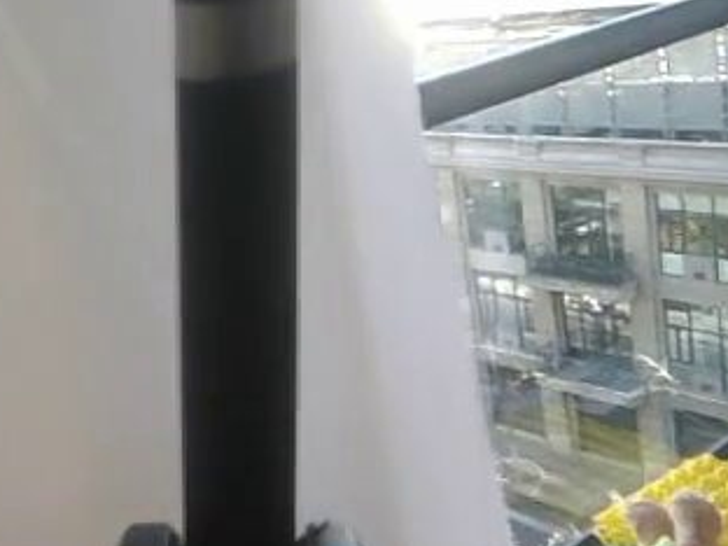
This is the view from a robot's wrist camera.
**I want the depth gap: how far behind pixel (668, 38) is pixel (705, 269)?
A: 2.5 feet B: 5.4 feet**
A

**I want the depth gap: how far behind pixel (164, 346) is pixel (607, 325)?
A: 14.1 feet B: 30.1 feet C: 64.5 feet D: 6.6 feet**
D

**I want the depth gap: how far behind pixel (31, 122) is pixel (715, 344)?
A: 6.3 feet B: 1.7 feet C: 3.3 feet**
A

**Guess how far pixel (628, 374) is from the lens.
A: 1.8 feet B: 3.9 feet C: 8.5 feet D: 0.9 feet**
C

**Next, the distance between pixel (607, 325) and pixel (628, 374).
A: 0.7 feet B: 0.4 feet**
B

